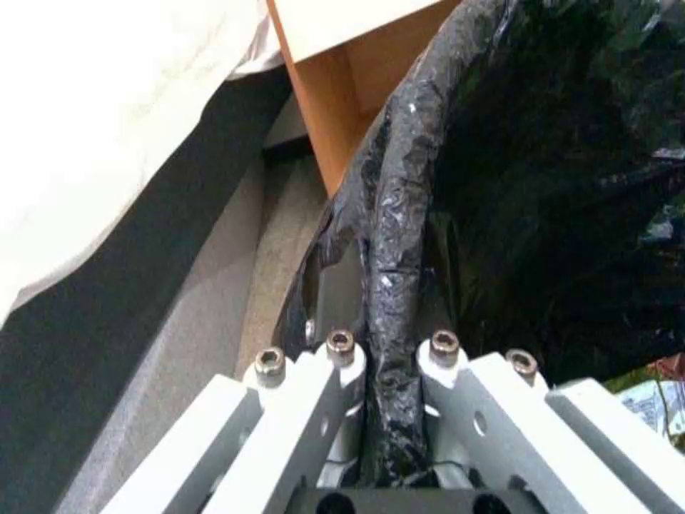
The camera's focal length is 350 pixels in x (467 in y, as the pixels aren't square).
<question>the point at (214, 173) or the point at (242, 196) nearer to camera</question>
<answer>The point at (214, 173).</answer>
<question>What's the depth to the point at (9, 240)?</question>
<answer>232 mm.</answer>
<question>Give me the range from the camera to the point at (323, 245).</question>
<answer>137 mm.</answer>
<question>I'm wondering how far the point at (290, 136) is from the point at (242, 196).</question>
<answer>301 mm.</answer>
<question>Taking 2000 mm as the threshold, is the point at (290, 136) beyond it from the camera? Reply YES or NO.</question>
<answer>NO.</answer>
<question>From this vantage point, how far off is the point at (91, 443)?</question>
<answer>325 mm.</answer>
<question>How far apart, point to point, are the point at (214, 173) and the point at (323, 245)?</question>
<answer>417 mm.</answer>
